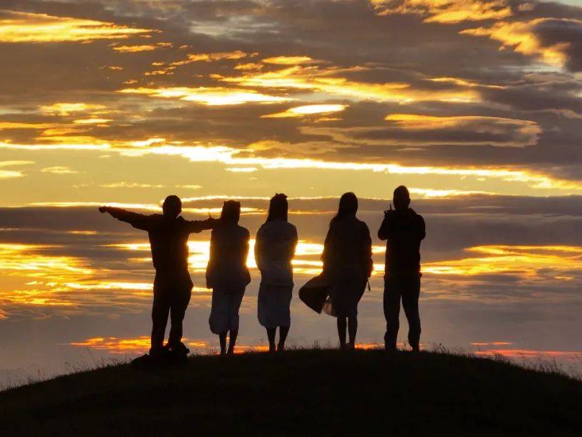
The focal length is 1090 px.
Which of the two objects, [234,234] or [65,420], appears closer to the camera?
[65,420]

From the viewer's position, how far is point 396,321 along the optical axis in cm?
2528

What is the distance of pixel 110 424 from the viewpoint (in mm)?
20758

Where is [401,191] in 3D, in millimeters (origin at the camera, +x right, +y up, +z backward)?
(2502, 601, -24651)

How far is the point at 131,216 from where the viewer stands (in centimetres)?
2401

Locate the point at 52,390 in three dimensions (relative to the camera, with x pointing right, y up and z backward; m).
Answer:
(-5.49, -3.96, -25.17)

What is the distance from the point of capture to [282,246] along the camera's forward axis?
26.5 meters

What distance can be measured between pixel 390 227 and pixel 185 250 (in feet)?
15.2

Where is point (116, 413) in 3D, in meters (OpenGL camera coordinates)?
(-3.45, -3.86, -21.65)

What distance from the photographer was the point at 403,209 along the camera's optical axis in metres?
24.7

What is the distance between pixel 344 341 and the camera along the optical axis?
2648 cm

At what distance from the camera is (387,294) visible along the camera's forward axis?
24901mm

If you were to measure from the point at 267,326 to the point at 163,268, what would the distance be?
13.1 feet

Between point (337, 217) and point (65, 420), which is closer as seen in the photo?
point (65, 420)

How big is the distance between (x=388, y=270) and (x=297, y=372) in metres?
3.28

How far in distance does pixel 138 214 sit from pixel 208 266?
3.47 metres

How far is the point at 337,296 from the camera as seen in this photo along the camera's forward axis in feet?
85.2

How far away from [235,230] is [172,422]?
717 centimetres

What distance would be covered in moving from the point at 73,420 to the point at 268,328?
22.0ft

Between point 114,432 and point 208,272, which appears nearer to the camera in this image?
point 114,432

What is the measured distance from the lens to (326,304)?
26420 millimetres
